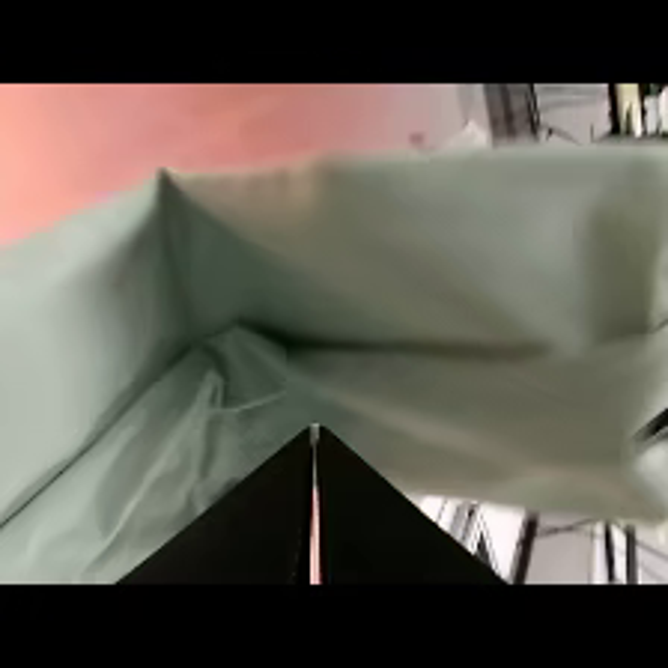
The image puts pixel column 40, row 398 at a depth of 294 millimetres.
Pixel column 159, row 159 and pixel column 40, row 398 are 141 millimetres apart.
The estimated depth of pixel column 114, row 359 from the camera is 328 millimetres.
